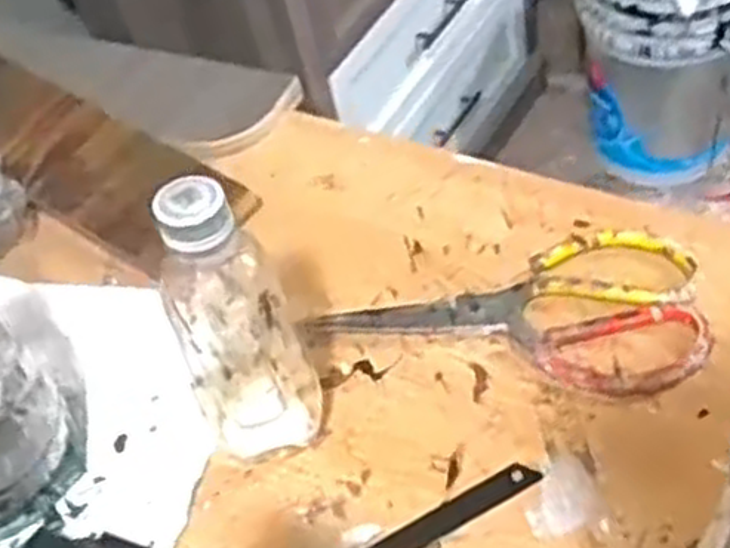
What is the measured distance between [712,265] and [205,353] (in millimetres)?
294

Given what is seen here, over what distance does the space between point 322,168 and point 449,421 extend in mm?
219

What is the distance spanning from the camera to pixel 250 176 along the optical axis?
2.214ft

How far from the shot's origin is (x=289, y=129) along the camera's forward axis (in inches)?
27.84

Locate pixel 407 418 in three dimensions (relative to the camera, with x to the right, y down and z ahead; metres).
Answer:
(0.023, 0.078, 0.543)

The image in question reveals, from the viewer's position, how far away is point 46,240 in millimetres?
680

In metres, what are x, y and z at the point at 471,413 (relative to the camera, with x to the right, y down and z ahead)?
(0.057, 0.075, 0.537)

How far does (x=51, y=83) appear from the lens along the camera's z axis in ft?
2.420

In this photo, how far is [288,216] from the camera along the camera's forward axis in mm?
658

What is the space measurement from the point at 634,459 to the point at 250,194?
30.0 centimetres

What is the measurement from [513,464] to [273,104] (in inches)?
12.94

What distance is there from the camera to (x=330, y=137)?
0.707m

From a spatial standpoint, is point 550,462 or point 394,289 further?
point 394,289

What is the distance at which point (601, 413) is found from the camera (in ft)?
1.718

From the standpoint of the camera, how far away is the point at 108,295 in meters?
0.640

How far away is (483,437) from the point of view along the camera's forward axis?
525 millimetres

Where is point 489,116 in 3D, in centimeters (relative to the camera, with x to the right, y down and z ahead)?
(22.7, -28.1, 183.9)

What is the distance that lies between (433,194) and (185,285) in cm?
24.6

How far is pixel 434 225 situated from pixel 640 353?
16.1 centimetres
